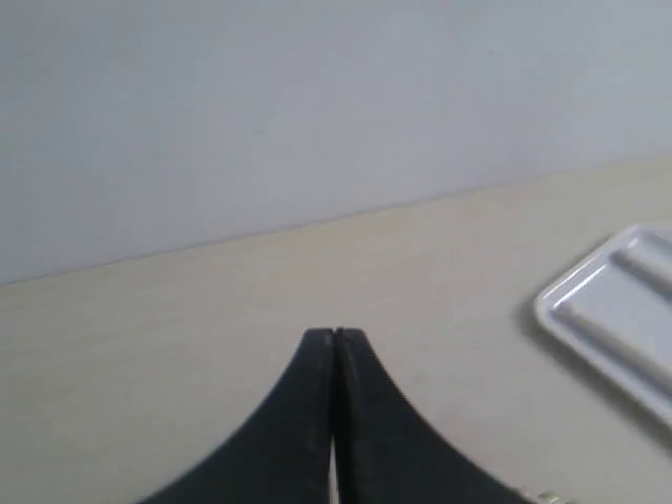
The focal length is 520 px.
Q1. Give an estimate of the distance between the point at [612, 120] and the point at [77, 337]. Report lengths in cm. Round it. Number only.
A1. 64

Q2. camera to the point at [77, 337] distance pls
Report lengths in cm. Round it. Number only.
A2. 49

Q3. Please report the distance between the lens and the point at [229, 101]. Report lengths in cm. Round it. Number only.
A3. 49

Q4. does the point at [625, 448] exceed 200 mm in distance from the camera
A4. Yes

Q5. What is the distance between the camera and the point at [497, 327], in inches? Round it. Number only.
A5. 19

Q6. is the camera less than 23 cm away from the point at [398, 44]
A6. No

